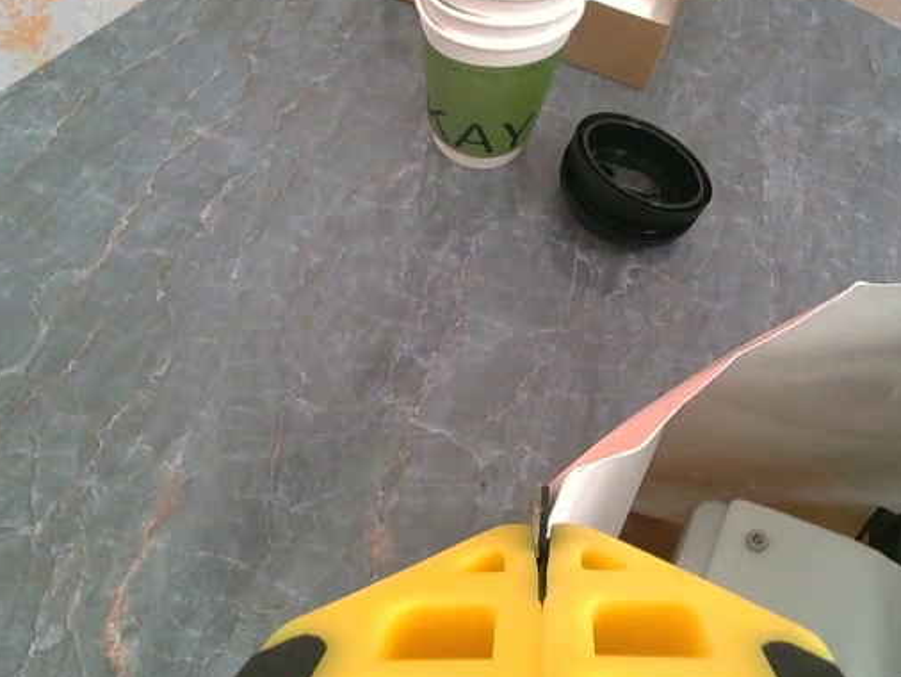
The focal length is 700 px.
Is the black lid too wide for the robot's fingers, which open to 60 mm? Reply YES or NO.
Answer: YES
Answer down or up: on screen, which way is the cardboard box @ (618, 41) from the black lid?
Answer: Up
